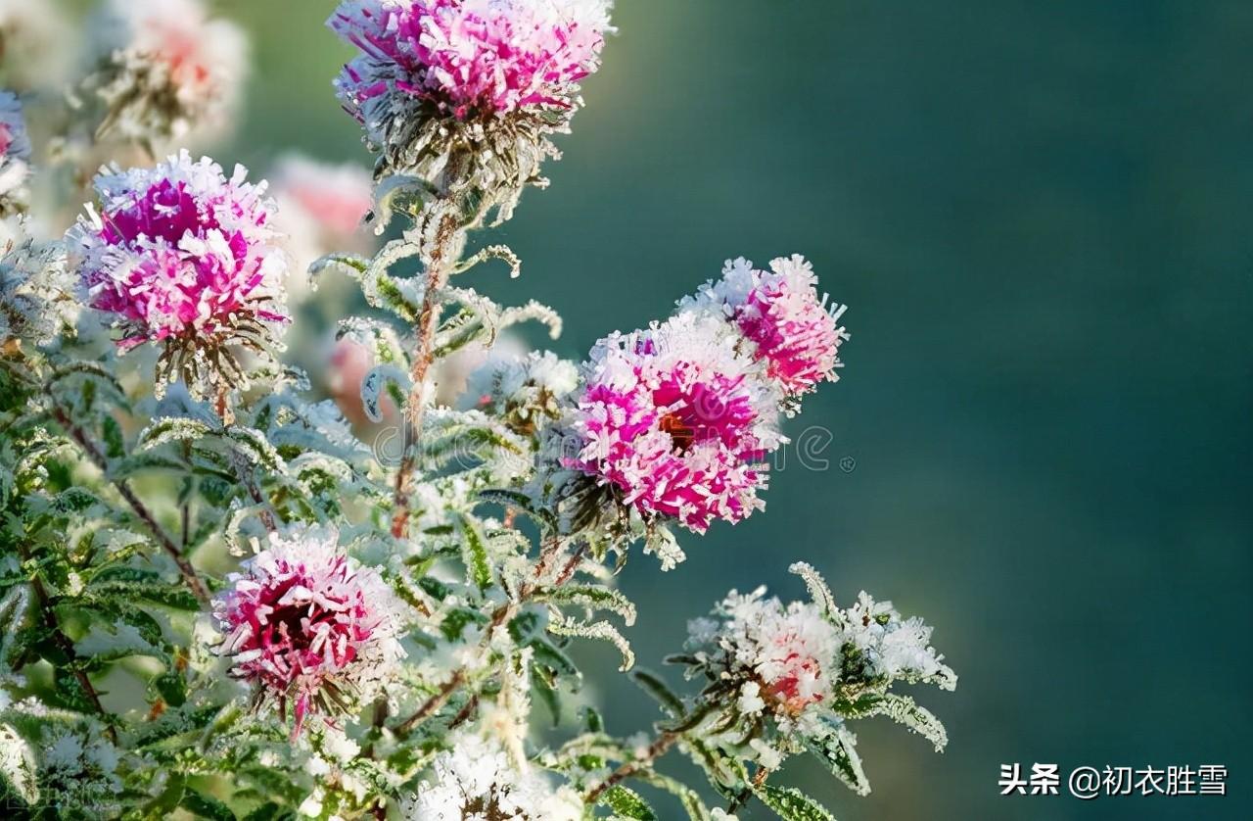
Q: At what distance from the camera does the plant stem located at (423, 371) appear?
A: 29.8 cm
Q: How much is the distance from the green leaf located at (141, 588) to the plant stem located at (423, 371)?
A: 6.0 cm
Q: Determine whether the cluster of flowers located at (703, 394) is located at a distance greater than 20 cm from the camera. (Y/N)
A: Y
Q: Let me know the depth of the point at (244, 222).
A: 27.5 cm
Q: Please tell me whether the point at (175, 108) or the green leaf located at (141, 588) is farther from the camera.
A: The point at (175, 108)
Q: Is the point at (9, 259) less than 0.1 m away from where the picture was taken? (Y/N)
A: N
